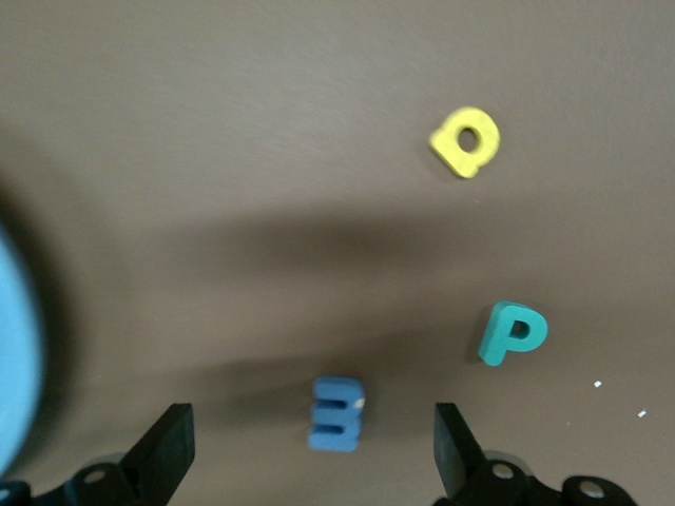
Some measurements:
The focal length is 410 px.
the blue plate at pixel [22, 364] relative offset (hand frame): left: 12.1 cm, up: 1.8 cm, forward: 0.4 cm
